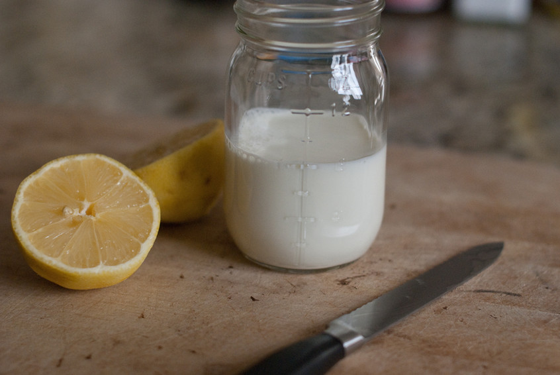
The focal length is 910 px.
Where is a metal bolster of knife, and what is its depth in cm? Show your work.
Location: (345, 336)
Edges: (329, 324), (359, 346)
Apparent size = √((359 - 329)² + (346 - 324)²) = 37 px
Actual size ≈ 1.5 cm
Distance = focal length × actual size / apparent size = 910 × 1.5 / 37 = 36.9 cm
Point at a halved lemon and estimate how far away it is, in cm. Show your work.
Location: (85, 221)
Edges: (12, 216), (159, 225)
Apparent size = √((159 - 12)² + (225 - 216)²) = 147 px
Actual size ≈ 6.3 cm
Distance = focal length × actual size / apparent size = 910 × 6.3 / 147 = 39.0 cm
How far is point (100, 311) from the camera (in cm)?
38.6
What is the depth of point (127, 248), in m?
0.39
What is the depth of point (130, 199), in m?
0.40
